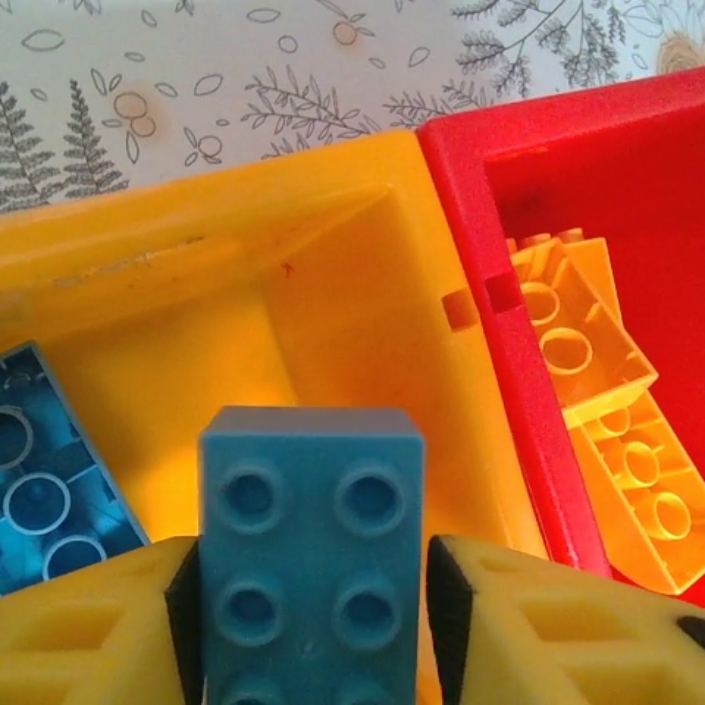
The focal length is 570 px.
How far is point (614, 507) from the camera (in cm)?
15.5
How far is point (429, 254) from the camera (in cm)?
10.2
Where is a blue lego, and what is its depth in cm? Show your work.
Pixel: (312, 530)
Opposite edges: (200, 556), (420, 556)
Apparent size = 420 - 200 = 220 px
True size ≈ 3.0 cm
Depth = focal length * true size / apparent size = 570 * 3.0 / 220 = 7.8 cm
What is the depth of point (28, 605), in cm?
6.8
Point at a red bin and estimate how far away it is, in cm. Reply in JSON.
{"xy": [458, 206], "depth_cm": 10.3}
